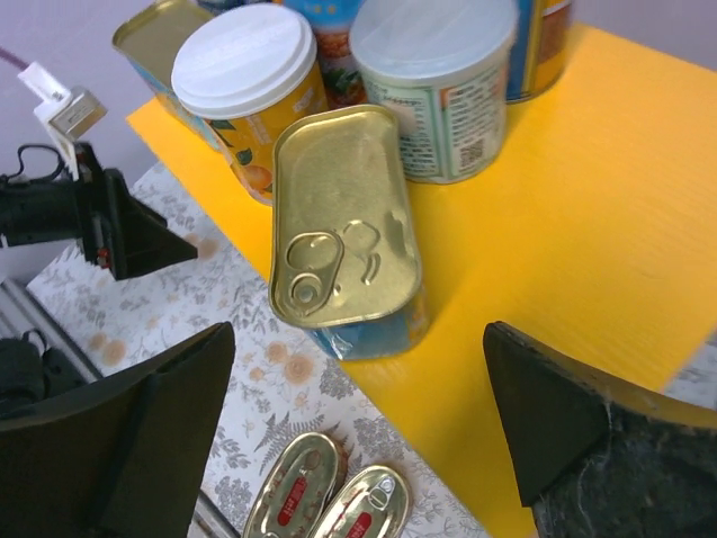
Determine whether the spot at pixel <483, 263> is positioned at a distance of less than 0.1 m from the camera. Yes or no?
No.
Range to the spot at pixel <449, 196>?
Roughly 0.219 m.
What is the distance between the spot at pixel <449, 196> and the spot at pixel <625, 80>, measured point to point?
Roughly 0.116 m.
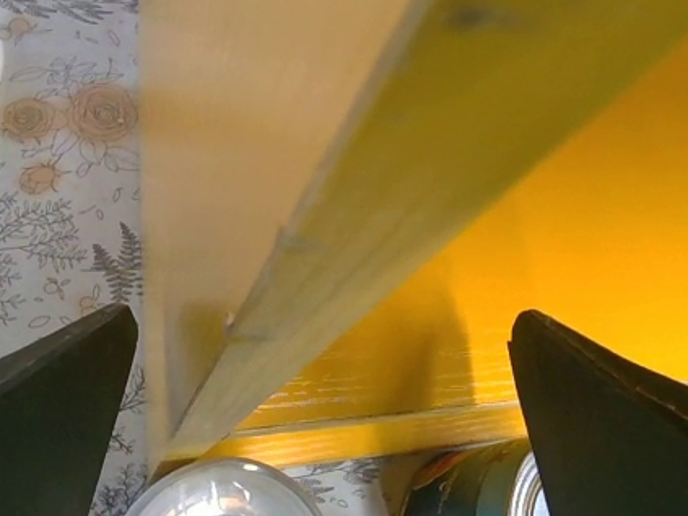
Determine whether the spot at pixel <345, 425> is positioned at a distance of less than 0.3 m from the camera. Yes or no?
Yes.
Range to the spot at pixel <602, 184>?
Roughly 0.206 m.
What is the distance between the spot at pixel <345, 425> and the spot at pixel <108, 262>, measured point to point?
Roughly 0.229 m.
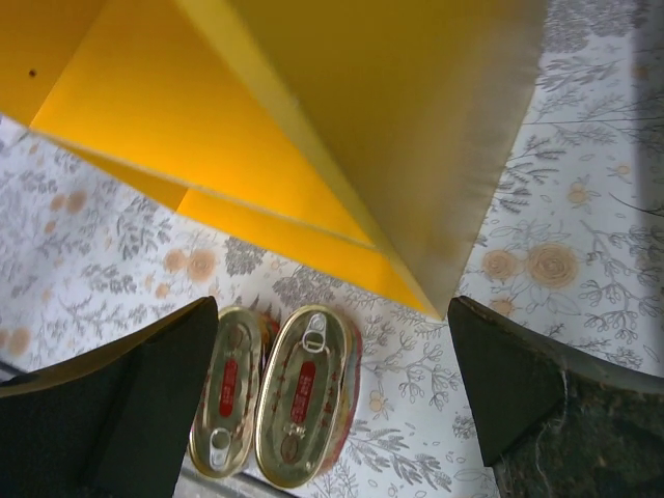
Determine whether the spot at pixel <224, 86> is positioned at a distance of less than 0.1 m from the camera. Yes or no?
No.
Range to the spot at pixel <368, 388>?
Roughly 0.360 m.
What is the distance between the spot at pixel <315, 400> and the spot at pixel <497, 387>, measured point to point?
Roughly 0.251 m.
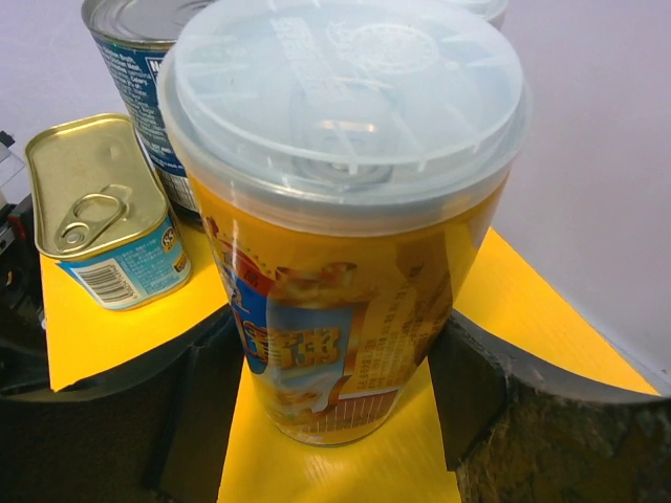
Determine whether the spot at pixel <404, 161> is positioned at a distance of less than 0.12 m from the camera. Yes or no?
Yes.
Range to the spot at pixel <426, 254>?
Roughly 0.076 m.
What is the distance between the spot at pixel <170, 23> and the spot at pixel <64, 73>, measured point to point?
Roughly 0.625 m.
